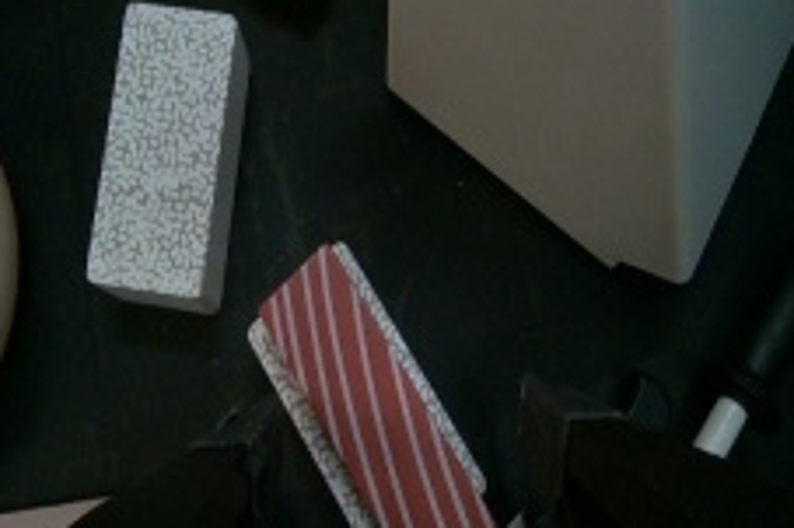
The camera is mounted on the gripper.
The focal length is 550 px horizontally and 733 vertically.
**Question:** I'm wondering how far the black table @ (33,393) is from the salmon sushi @ (369,414).
**Answer:** Approximately 96 millimeters

**Question:** How wide does the hand have to open to take the speckled grey block?
**Answer:** Approximately 33 millimeters

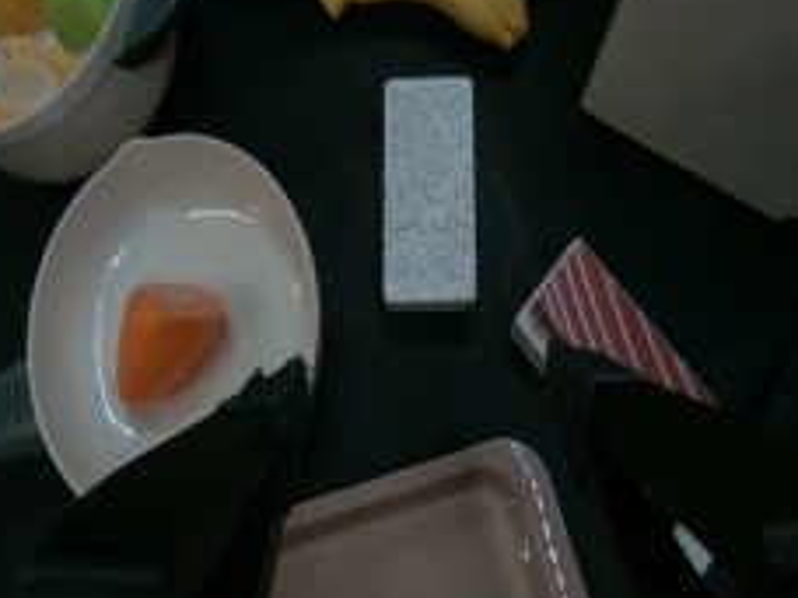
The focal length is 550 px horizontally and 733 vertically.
**Question:** I'm wondering how far the white oval dish @ (253,218) is from the grey speckled block @ (428,190).
**Answer:** Approximately 66 millimeters

**Question:** How wide does the hand have to open to take the grey speckled block?
**Answer:** Approximately 32 millimeters

